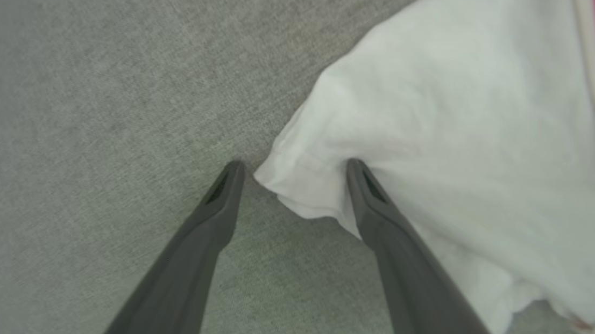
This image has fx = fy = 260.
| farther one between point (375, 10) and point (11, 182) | Point (11, 182) |
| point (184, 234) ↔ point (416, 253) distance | 0.061 meters |
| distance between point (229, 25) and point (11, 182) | 0.136 meters |
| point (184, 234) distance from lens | 0.073 meters |
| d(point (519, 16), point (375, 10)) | 0.047 meters |
